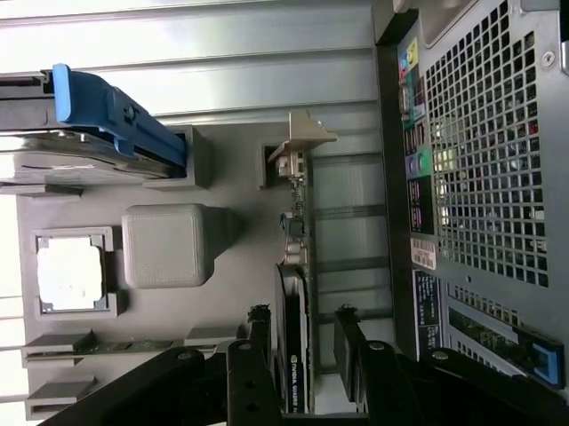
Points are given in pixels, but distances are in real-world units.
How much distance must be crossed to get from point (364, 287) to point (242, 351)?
18.1 cm

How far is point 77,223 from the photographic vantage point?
25.5 cm

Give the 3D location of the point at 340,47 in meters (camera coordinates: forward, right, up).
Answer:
(0.260, 0.043, 0.127)

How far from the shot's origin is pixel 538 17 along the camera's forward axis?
0.119 meters

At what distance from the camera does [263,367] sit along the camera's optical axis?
3.60 inches

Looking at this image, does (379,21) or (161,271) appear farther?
(379,21)

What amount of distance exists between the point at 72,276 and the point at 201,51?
18.7 centimetres

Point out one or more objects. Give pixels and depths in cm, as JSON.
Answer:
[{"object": "gpu", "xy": [292, 311], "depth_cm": 18.5}]

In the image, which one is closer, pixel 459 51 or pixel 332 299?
pixel 459 51

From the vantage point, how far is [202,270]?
0.119m

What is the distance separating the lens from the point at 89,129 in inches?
4.50

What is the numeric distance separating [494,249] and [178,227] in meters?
0.135

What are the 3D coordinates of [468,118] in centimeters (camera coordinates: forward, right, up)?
(16.9, 9.0, 4.8)

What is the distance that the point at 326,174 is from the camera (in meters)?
0.264

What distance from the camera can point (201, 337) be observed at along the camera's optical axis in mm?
238

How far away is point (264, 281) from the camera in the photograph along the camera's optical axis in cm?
25.9

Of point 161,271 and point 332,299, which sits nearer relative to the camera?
point 161,271

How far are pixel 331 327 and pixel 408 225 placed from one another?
96 millimetres
